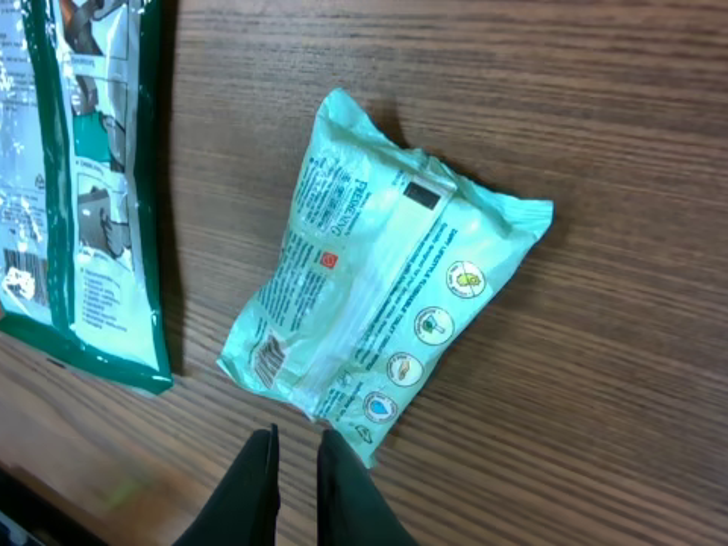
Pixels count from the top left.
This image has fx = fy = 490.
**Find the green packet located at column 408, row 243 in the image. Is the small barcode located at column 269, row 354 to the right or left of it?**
left

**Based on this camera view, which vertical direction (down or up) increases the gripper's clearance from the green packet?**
down

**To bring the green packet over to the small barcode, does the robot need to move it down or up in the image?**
down

